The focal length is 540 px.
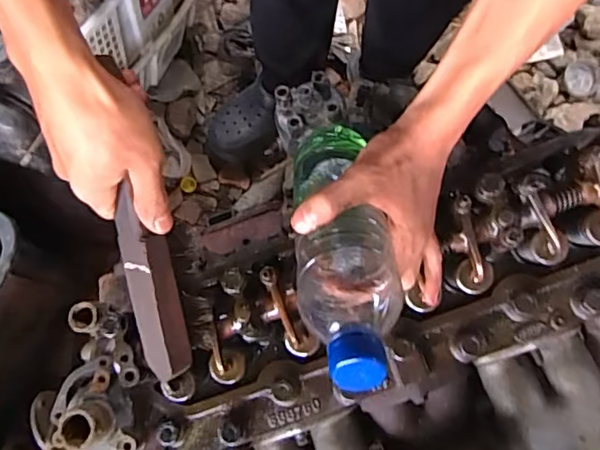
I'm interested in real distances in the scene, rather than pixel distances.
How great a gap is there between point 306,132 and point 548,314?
0.272 meters

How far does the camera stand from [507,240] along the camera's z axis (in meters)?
0.427

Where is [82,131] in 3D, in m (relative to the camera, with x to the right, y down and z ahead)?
(-0.136, -0.058, 0.339)

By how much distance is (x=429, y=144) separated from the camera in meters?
0.364

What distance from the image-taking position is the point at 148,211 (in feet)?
1.243

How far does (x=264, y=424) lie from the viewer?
485 millimetres

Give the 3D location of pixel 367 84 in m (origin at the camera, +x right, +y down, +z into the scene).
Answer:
(0.083, -0.173, 0.670)

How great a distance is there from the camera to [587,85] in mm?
1133

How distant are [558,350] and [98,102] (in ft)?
1.411

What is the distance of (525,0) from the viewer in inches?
12.28

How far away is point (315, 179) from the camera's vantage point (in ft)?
1.310

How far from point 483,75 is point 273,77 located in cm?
76.9

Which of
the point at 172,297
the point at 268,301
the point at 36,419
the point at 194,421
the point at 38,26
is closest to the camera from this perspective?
the point at 38,26

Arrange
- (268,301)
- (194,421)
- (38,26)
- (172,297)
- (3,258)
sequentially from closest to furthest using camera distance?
1. (38,26)
2. (172,297)
3. (268,301)
4. (194,421)
5. (3,258)

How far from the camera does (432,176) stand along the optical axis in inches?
14.79

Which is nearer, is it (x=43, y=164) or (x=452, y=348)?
(x=452, y=348)

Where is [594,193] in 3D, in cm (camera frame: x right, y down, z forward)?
(23.4, -2.5, 43.2)

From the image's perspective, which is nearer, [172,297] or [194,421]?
[172,297]

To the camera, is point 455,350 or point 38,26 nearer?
point 38,26

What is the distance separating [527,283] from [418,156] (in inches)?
7.38

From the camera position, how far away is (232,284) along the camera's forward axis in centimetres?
43.9

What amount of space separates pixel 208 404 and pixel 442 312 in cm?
22.6

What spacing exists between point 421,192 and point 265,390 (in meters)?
0.230
